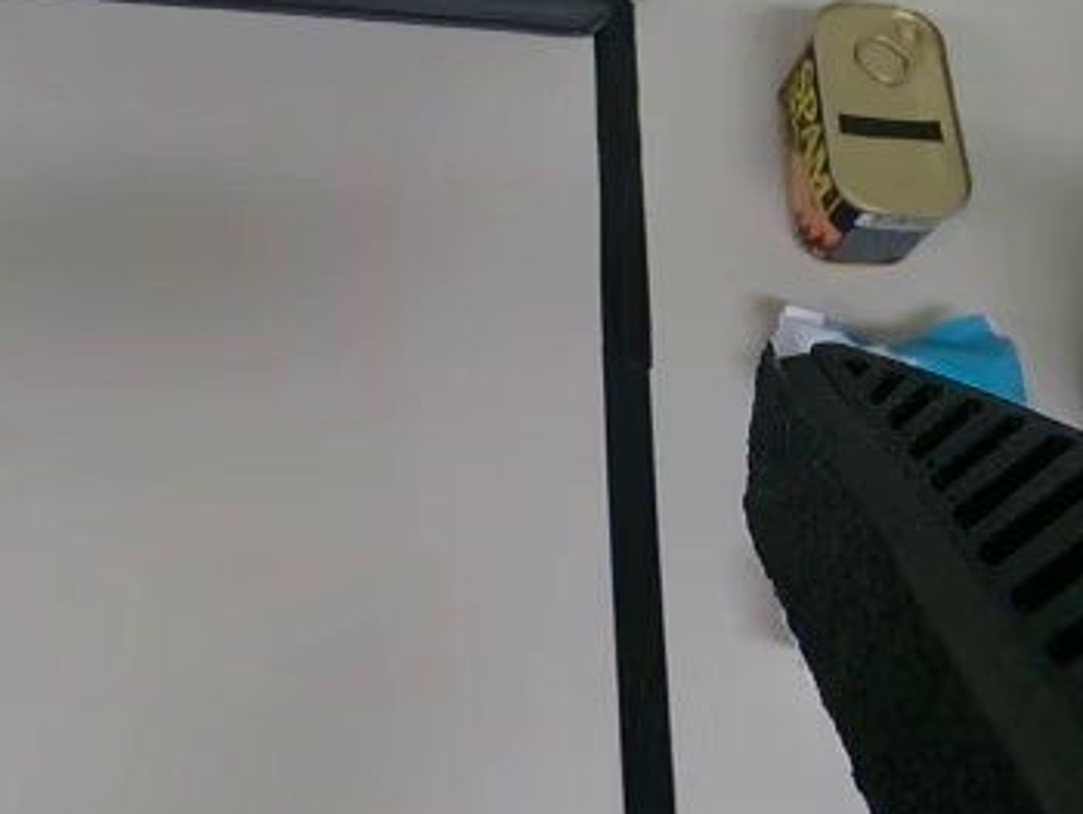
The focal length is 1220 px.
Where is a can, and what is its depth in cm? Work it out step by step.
Position in the image: (877, 174)
Edges: (861, 2), (887, 261)
Span in pixels = √((887 - 861)² + (261 - 2)²) = 260 px
Actual span ≈ 10.7 cm
Depth = focal length × actual span / span in pixels = 1220 × 10.7 / 260 = 50.2 cm
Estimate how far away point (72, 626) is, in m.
0.42
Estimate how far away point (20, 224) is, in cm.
47.8
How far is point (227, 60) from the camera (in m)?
0.52
